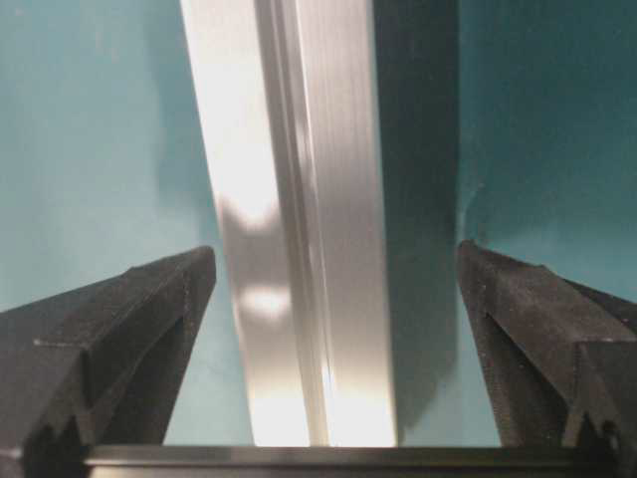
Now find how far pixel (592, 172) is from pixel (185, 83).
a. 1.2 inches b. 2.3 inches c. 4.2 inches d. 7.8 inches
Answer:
c
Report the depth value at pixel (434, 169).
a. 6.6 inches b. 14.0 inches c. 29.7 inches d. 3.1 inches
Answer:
a
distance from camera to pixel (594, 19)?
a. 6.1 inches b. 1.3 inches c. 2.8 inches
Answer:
a
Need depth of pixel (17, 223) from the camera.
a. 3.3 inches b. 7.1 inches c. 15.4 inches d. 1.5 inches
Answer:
b
